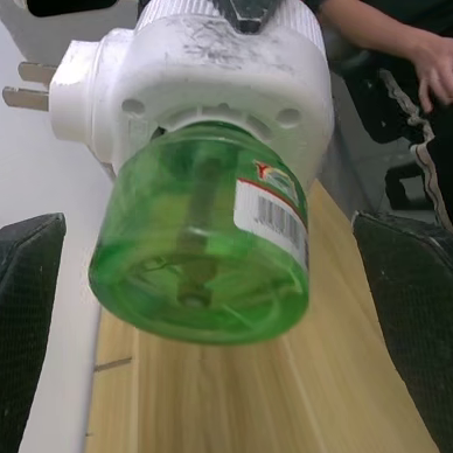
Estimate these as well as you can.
gripper aperture needed for the green bottle? [cm] Return JSON.
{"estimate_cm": 4.1}
Compute the depth of the green bottle in camera coordinates. [cm] Return JSON.
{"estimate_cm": 8.2}
